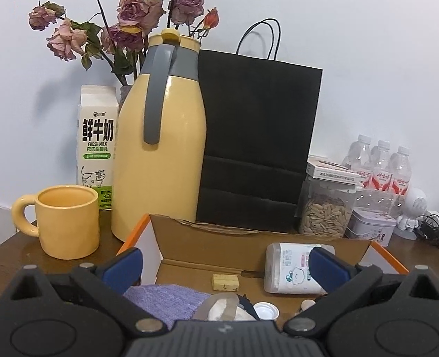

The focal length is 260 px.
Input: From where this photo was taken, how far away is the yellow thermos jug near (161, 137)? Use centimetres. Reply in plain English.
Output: Approximately 32.9 centimetres.
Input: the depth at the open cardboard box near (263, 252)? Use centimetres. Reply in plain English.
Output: It's roughly 33.6 centimetres from the lens.
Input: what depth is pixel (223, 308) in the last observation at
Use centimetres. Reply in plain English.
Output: Somewhere near 17.9 centimetres.
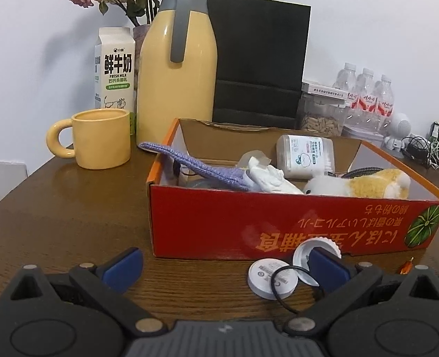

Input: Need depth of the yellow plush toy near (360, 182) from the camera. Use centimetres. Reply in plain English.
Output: That's 24.0 centimetres.
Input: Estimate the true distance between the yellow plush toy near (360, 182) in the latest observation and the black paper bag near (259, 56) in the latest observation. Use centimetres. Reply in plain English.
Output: About 38.4 centimetres apart.
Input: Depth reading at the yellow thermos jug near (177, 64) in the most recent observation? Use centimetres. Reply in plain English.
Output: 37.6 centimetres or so.
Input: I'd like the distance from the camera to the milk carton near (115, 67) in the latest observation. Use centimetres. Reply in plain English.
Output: Close to 45.6 centimetres.
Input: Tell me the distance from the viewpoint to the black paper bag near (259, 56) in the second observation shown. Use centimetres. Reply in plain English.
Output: It's about 51.2 centimetres away.
